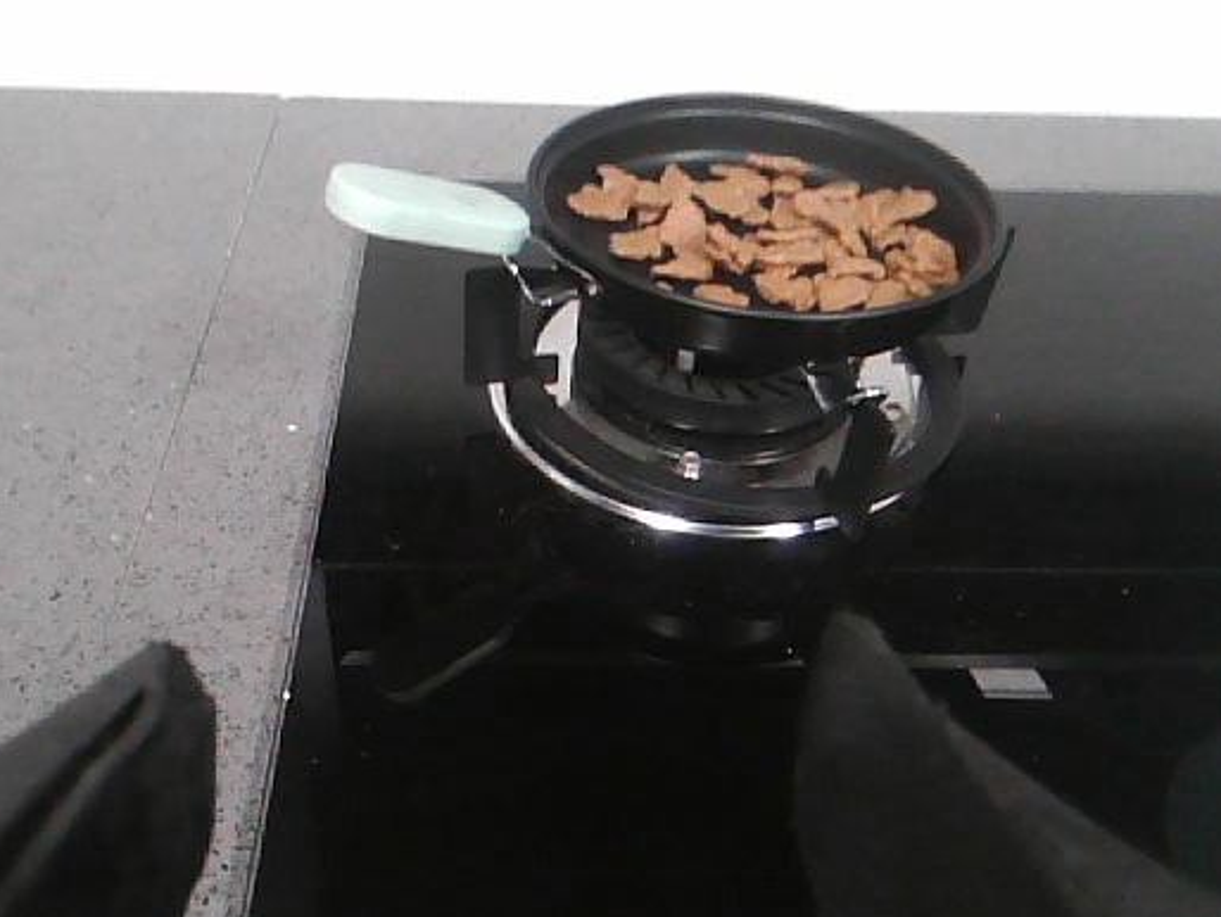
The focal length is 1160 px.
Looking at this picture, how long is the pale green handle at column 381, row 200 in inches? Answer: 2.4 inches
